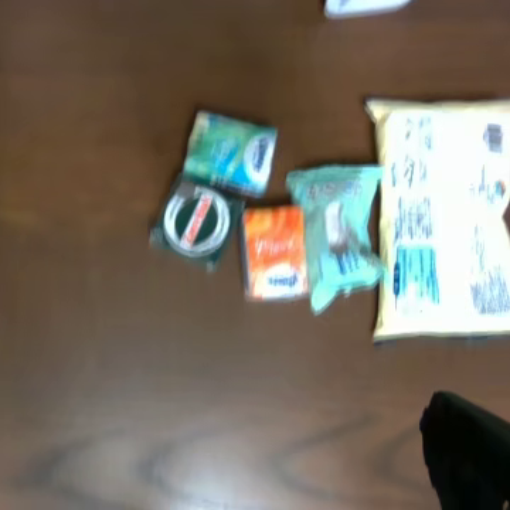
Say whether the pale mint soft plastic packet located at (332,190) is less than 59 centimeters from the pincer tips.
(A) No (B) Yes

B

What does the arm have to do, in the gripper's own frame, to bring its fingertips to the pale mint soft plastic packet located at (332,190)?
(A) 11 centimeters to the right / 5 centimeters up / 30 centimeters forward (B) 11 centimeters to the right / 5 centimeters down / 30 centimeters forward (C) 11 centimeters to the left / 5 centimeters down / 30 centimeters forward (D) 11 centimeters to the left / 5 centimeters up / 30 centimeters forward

B

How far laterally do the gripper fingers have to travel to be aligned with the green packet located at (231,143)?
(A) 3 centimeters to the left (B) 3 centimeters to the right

B

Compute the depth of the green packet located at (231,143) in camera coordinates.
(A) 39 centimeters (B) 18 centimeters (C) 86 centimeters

A

